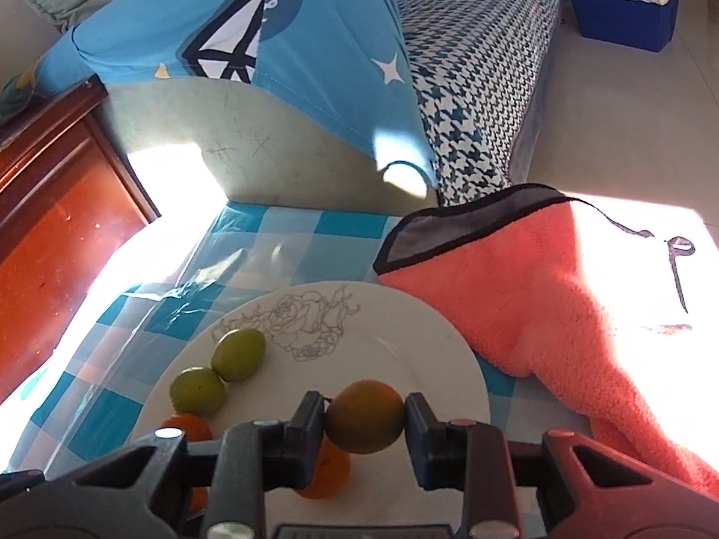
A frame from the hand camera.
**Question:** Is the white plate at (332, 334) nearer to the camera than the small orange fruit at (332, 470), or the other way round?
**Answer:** small orange fruit

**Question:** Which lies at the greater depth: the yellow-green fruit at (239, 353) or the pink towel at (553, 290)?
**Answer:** yellow-green fruit

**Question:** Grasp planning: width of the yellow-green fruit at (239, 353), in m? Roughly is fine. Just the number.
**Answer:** 0.03

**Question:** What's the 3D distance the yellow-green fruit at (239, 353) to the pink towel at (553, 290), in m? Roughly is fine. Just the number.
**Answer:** 0.18

